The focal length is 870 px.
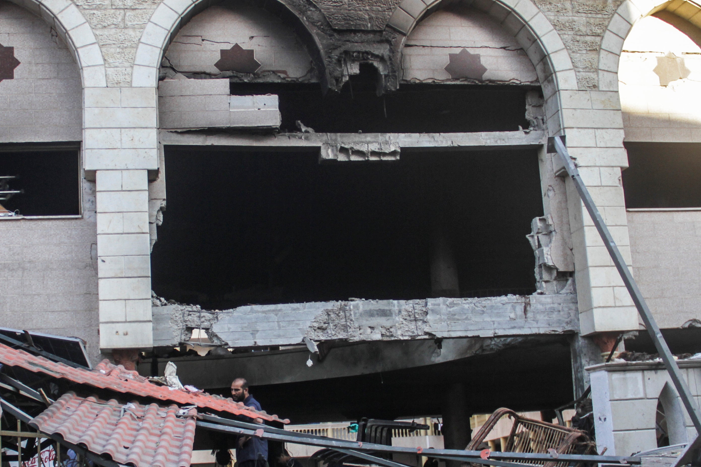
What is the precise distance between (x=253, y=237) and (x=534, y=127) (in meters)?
7.19

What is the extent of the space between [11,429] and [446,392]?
34.5 ft

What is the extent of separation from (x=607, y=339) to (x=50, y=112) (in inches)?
325

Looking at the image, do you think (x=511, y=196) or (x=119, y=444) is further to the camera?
(x=511, y=196)

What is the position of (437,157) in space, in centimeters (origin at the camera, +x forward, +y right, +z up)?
(1477, 142, 126)

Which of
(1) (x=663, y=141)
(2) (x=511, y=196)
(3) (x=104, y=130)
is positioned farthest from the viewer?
(2) (x=511, y=196)

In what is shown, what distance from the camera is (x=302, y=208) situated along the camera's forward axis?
17.3 metres

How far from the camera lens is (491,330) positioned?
40.2ft

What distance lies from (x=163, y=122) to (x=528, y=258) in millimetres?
9092

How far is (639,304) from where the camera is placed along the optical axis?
5.11 meters

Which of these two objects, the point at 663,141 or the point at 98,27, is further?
the point at 663,141

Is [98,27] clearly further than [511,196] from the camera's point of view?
No

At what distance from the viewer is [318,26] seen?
12.2 meters

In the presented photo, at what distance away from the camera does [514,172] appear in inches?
608

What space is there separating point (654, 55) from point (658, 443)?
6116 millimetres

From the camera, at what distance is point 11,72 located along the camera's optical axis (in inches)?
455

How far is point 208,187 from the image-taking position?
16309 millimetres

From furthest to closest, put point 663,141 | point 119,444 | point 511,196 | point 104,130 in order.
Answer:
point 511,196, point 663,141, point 104,130, point 119,444

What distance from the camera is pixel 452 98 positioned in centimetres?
1419

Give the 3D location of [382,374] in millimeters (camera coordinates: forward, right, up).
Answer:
(15517, 560, -2532)

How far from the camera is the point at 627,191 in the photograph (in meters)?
16.6

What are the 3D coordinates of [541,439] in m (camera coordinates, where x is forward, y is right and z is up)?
(9.99, 2.14, -2.35)

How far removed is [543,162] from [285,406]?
706cm
